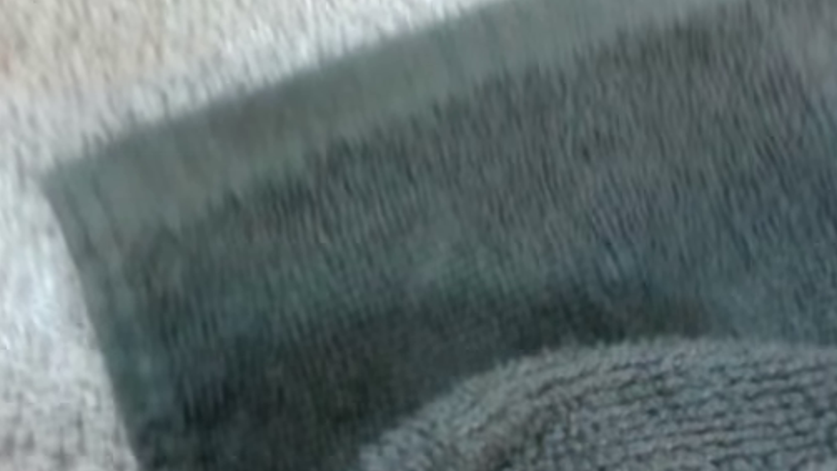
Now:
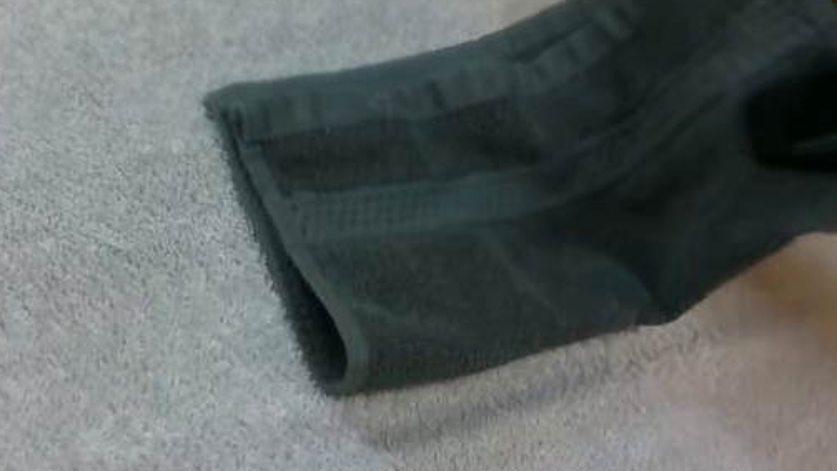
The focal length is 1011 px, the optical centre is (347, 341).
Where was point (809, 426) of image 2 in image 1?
out of view
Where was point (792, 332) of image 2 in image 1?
out of view
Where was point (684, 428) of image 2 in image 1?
out of view
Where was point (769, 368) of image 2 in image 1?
out of view
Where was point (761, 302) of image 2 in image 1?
out of view
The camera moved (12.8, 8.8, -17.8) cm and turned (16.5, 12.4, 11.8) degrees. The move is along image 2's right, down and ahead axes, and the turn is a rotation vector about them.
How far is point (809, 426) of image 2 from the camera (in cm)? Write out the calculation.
Same point in image 1: out of view, so can't triangulate
Estimated depth ≈ 48.6 cm
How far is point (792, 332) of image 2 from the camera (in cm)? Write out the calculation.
Same point in image 1: out of view, so can't triangulate
Estimated depth ≈ 50.6 cm
